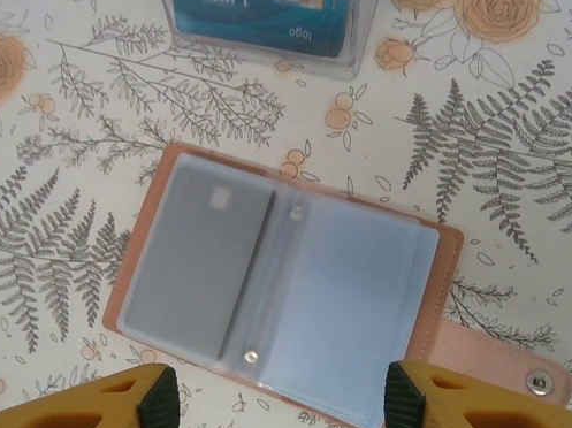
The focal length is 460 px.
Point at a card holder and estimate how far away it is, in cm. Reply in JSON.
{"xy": [365, 290], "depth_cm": 20.9}
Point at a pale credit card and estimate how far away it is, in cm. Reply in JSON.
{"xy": [198, 262], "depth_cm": 22.6}
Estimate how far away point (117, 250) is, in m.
0.246
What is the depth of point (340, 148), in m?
0.233
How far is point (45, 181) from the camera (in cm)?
26.0
